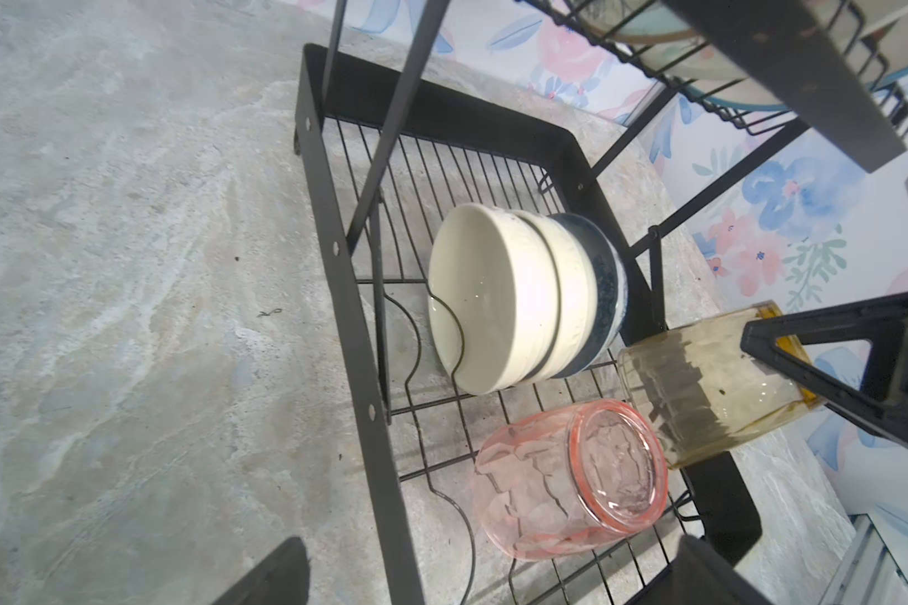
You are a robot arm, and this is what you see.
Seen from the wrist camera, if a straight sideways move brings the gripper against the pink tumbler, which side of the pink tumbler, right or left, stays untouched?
right
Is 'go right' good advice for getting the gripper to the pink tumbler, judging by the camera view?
yes
